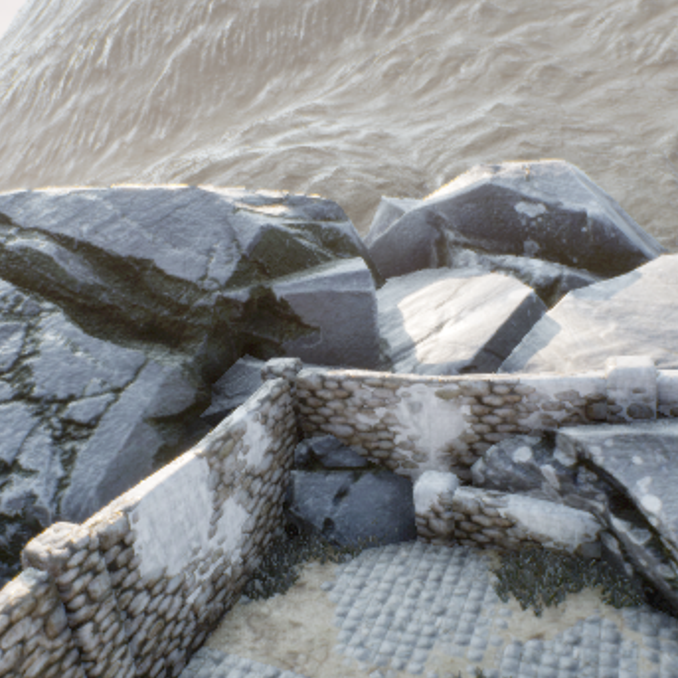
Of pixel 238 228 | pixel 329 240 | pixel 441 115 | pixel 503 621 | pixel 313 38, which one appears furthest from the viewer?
pixel 313 38

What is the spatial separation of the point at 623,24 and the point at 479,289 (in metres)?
52.5

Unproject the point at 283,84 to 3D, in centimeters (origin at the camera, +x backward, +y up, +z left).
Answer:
(-7309, 2950, 657)

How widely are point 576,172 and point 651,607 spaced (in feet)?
52.8

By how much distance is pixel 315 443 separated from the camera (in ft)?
41.8

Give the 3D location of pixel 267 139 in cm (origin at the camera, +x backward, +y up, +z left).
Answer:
(-5206, 1649, 599)

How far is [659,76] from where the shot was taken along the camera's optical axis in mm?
48864

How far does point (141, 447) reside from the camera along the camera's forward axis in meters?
11.9

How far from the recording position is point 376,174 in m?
38.4

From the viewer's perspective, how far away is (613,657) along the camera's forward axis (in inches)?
359

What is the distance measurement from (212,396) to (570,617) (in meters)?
8.31

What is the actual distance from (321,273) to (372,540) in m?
6.54

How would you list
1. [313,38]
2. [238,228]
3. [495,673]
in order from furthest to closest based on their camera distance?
[313,38]
[238,228]
[495,673]

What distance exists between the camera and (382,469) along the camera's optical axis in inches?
500

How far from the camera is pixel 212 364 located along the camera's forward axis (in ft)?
47.4

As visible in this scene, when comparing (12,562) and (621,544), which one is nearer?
(621,544)

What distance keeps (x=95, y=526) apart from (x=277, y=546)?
15.6 ft

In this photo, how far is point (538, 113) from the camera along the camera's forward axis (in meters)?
46.0

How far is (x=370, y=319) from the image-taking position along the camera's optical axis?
49.0 feet

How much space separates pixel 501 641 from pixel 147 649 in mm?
5219

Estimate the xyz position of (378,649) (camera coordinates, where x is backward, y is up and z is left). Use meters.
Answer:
(-9.68, -4.74, -0.58)

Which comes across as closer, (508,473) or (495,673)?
(495,673)
